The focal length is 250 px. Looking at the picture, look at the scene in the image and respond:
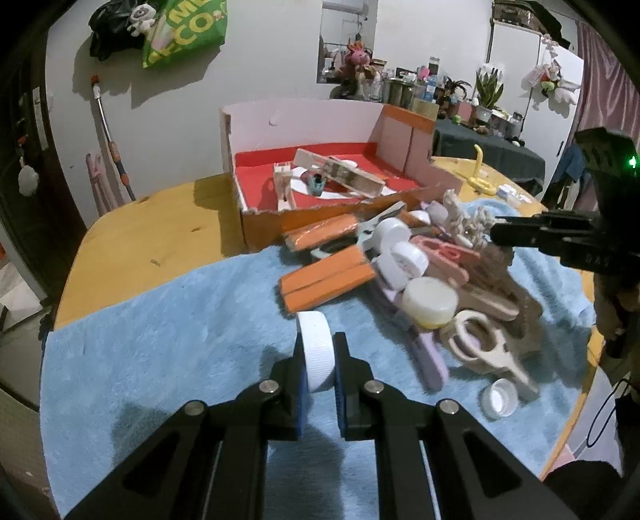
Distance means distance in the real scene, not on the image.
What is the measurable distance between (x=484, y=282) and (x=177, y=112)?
116.8cm

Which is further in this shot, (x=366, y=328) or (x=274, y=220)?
(x=274, y=220)

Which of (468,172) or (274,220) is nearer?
(274,220)

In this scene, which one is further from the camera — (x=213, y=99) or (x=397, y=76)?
(x=397, y=76)

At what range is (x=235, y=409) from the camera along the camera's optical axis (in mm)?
66

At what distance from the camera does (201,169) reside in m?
0.982

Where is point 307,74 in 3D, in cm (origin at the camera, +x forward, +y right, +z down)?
(84.4, -5.9, -93.7)

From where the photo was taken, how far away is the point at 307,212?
0.661ft

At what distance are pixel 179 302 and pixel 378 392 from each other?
172mm

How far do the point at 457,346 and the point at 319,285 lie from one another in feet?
0.357

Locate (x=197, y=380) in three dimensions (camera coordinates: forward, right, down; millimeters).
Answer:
(139, -82, 68)

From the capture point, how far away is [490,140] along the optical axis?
71.1 centimetres

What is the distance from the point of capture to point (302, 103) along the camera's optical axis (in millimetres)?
308

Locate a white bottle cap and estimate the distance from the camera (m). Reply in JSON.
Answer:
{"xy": [316, 349], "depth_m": 0.095}

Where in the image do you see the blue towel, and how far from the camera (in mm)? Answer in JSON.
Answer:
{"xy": [168, 352], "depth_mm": 148}

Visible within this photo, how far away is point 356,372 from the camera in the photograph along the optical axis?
88mm

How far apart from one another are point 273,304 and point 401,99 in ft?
3.273

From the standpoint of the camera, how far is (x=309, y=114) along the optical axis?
32.5 centimetres

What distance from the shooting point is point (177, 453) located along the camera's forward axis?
0.147 feet
